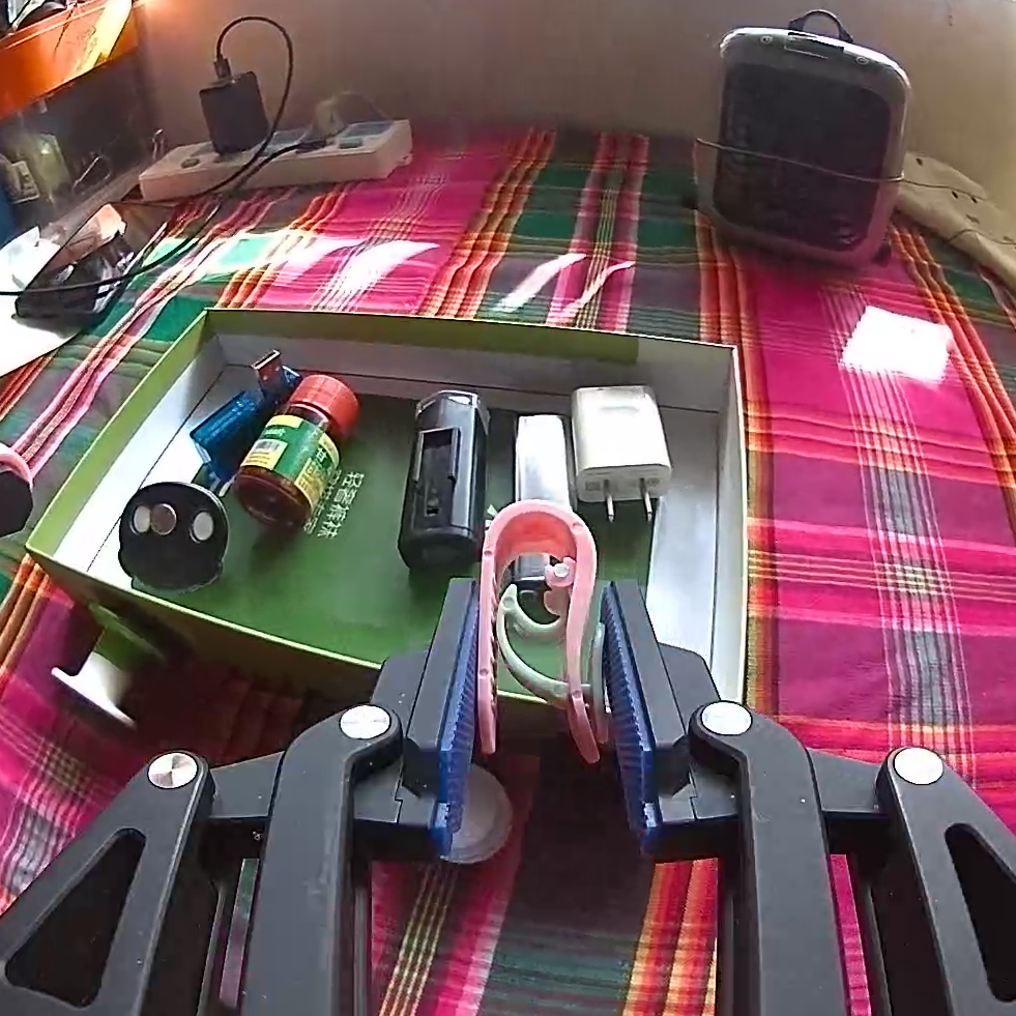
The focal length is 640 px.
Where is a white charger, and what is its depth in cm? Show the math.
Pixel: (622, 461)
Opposite edges: (574, 455), (667, 451)
Apparent span = sqrt((667 - 574)^2 + (455 - 451)^2) = 93 px
Physical span: about 3.3 cm
Depth = focal length * physical span / apparent span = 640 * 3.3 / 93 = 22.7 cm
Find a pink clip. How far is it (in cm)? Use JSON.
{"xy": [530, 527], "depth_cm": 12.1}
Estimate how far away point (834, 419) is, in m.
0.257
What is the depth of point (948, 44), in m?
0.359
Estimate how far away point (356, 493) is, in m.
0.237
